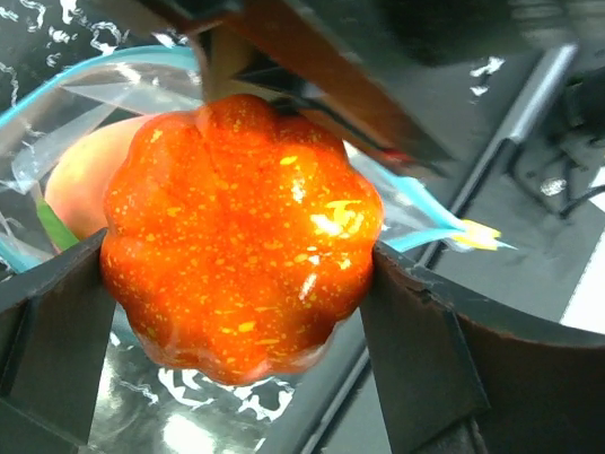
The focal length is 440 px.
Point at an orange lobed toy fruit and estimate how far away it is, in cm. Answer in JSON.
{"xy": [242, 234], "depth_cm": 10.5}
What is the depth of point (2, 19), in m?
0.29
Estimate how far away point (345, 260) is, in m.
0.11
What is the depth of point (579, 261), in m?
0.37
